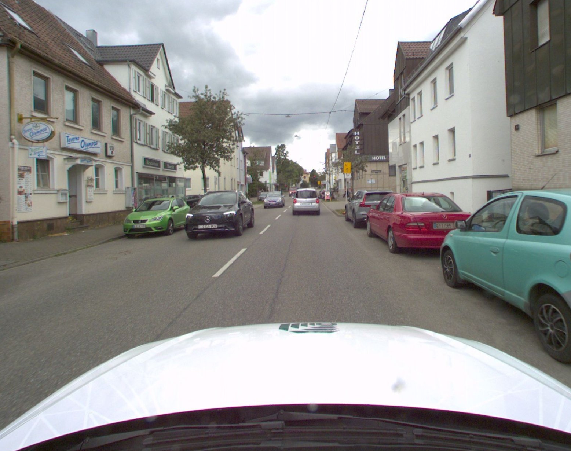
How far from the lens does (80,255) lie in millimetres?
10358

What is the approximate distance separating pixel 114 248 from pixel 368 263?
8.03m

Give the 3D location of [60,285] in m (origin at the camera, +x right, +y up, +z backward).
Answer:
(-3.97, -1.03, -6.68)

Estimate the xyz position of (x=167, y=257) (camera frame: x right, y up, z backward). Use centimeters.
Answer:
(-291, -75, -912)

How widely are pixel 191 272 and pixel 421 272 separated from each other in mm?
4294

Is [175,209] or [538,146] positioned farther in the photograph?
[175,209]

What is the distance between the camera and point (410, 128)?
20.7 meters

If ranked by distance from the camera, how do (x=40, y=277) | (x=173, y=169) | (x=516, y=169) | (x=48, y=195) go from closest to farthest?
(x=40, y=277)
(x=516, y=169)
(x=48, y=195)
(x=173, y=169)

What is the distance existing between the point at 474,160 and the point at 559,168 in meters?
4.77

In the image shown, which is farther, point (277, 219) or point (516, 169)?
point (277, 219)

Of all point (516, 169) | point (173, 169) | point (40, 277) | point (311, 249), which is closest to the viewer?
point (40, 277)

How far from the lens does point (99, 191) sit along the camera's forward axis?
1688 centimetres

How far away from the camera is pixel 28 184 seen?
40.7 ft

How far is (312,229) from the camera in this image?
1376 cm

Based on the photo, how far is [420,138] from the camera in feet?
62.5

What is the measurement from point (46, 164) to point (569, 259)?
51.4 feet

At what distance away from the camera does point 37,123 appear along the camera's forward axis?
502 inches

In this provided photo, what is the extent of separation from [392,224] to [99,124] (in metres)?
17.5

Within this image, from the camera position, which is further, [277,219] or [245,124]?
[245,124]

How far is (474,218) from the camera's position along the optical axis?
4.85 metres

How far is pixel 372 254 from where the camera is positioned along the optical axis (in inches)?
326

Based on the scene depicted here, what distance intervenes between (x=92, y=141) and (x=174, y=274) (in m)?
11.7

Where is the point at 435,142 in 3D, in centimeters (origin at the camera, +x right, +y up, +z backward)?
(758, 412, -1717)
